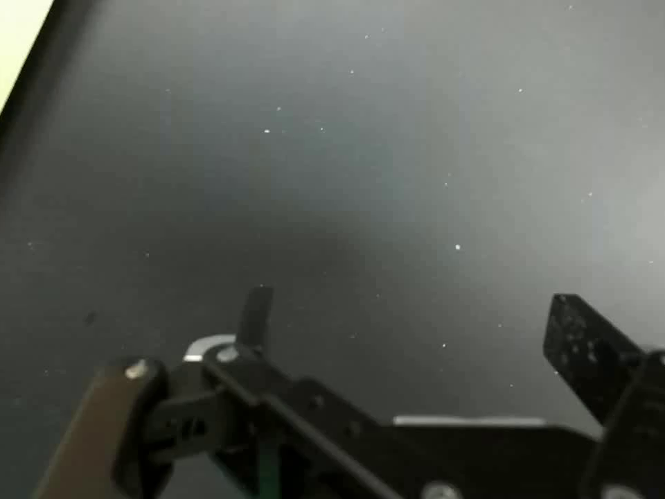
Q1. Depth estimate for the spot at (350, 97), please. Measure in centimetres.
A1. ~26.4 cm

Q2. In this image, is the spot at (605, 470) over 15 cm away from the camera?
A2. No

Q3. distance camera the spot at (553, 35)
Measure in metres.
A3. ~0.258 m

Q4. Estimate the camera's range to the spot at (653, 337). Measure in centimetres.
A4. ~30.3 cm

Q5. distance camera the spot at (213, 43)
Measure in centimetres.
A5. ~25.5 cm

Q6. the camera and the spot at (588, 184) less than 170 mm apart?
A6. No

